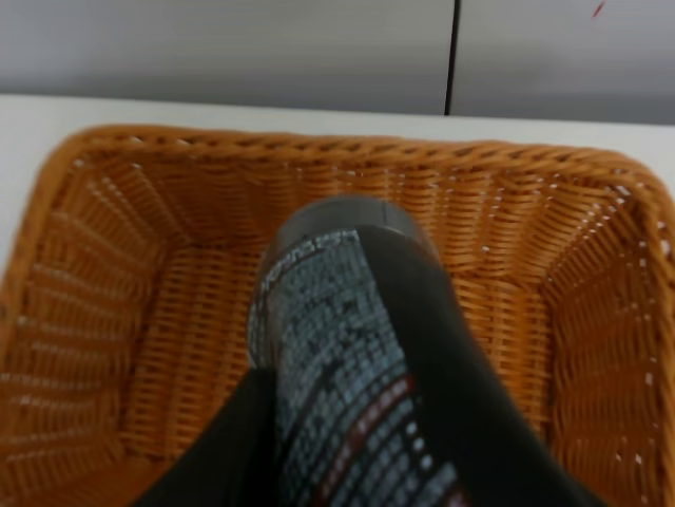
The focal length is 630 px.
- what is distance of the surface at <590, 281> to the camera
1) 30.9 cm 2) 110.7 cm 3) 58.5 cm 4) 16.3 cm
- 1
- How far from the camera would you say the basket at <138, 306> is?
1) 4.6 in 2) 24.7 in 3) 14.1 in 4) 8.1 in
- 3
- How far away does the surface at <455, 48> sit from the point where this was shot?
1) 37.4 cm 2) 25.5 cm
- 1
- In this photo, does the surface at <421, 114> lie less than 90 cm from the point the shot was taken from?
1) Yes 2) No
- 1
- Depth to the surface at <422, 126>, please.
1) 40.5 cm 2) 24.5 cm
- 1
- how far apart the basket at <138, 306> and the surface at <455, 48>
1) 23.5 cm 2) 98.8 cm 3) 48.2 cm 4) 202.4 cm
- 1
